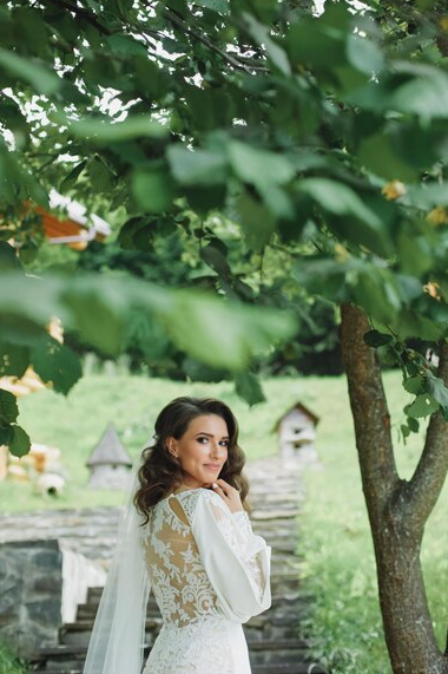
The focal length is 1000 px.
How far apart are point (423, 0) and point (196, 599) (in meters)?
2.10

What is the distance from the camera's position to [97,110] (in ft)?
10.2

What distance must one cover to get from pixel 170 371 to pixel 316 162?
762 mm

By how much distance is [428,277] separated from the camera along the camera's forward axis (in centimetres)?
196

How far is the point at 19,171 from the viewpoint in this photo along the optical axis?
158 cm

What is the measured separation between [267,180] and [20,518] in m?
8.53

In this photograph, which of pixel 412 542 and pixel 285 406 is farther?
pixel 285 406

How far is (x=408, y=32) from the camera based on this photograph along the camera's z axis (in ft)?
11.4

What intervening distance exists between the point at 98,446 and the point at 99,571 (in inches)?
186

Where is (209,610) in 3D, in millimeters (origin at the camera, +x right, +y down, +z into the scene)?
(-50, 924, 3364)

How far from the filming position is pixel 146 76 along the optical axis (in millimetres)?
1901

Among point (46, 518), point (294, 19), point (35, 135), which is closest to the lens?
point (294, 19)

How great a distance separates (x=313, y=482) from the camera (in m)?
11.0

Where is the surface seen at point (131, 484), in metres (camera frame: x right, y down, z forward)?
(-0.36, 0.57, 3.89)

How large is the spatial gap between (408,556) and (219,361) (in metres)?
3.19

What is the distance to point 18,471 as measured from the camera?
12.1m

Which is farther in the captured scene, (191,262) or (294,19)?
(191,262)

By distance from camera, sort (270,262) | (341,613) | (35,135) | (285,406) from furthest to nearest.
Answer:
(285,406) → (270,262) → (341,613) → (35,135)

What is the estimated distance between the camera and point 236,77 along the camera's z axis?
2.43m

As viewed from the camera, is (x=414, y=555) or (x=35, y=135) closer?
(x=414, y=555)

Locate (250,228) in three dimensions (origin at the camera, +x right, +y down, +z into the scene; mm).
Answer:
(40, -165, 1515)

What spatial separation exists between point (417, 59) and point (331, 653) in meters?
4.17

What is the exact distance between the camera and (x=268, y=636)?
6.39 meters
